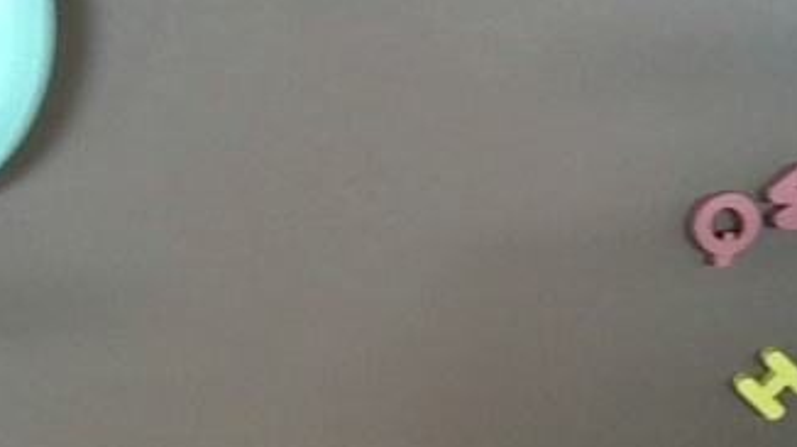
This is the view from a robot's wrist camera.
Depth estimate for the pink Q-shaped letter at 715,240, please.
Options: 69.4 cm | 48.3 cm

48.3 cm

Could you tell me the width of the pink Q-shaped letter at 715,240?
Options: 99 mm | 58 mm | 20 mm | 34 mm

34 mm

